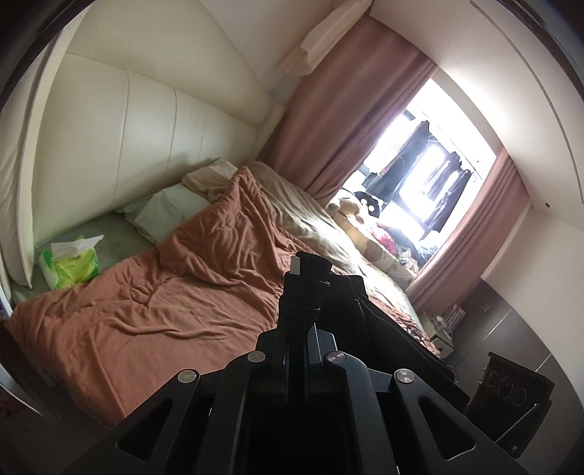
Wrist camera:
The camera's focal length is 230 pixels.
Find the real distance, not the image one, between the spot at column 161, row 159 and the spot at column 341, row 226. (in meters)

About 1.51 m apart.

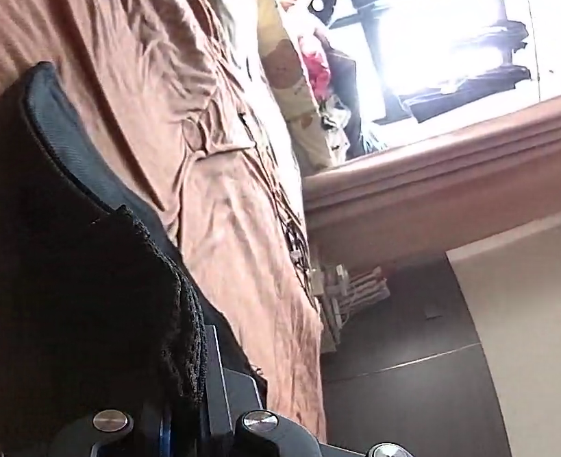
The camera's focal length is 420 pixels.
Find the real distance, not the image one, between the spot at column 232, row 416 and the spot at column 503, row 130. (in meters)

About 1.92 m apart.

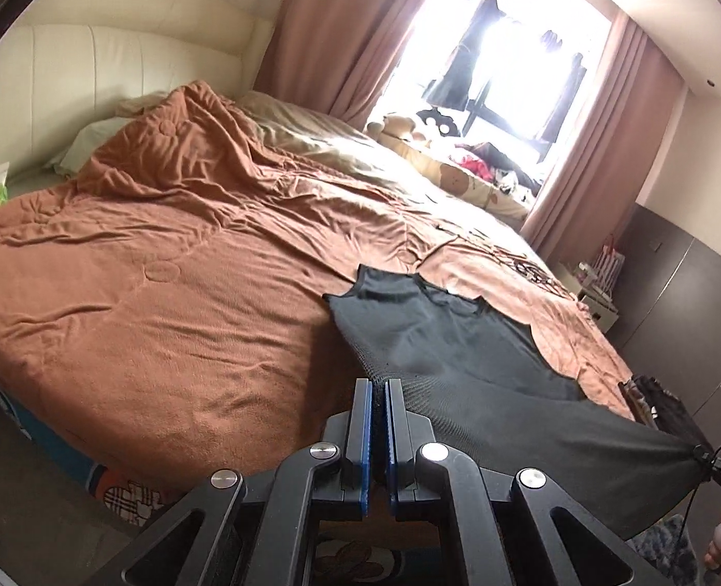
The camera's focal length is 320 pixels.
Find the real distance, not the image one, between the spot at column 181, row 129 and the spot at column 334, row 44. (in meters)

About 1.12 m apart.

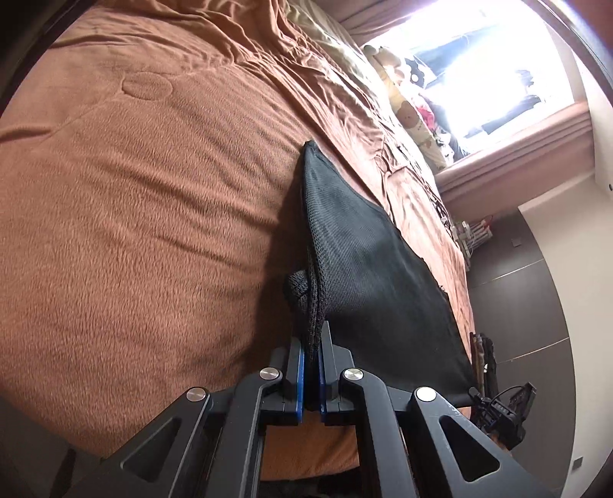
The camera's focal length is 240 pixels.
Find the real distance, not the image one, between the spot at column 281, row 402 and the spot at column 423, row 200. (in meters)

About 0.80 m apart.

